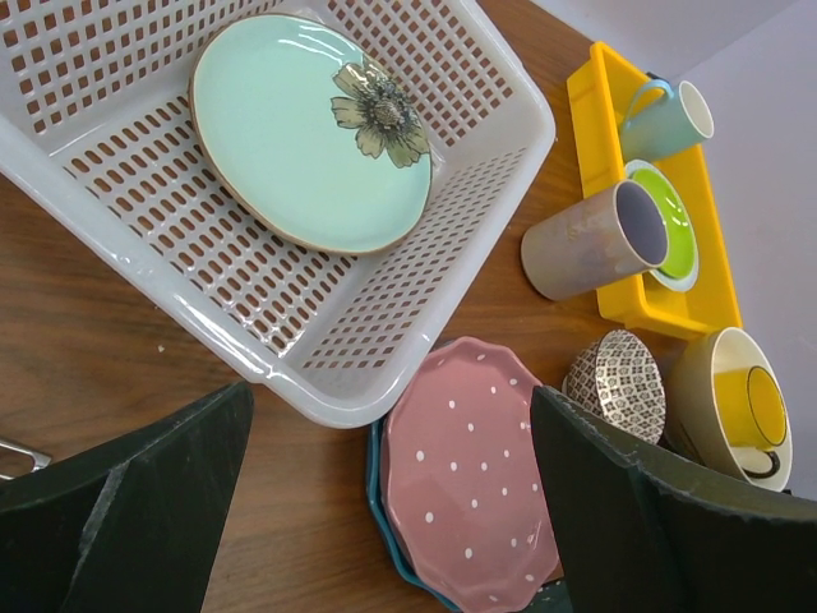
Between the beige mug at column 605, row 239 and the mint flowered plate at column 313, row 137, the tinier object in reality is the beige mug.
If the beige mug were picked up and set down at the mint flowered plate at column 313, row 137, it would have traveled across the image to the left.
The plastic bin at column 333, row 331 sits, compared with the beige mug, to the left in the photo.
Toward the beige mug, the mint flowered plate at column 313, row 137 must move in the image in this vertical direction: down.
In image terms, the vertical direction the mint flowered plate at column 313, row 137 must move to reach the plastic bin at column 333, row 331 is down.
